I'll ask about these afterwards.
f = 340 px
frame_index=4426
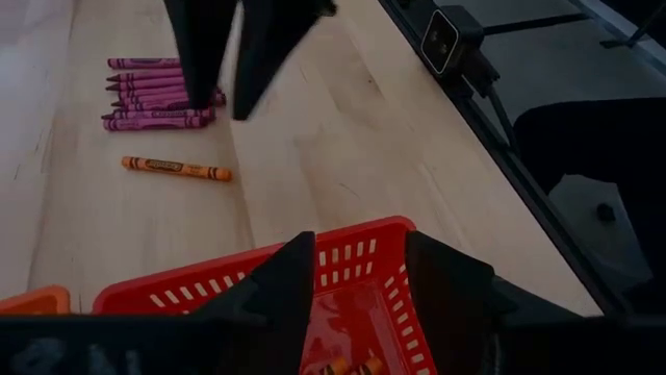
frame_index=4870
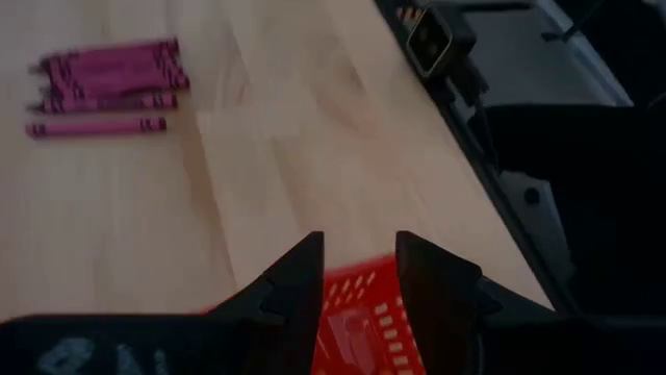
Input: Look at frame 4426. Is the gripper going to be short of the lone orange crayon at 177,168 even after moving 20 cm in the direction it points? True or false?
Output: False
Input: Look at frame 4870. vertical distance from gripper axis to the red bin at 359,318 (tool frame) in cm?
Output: 9 cm down
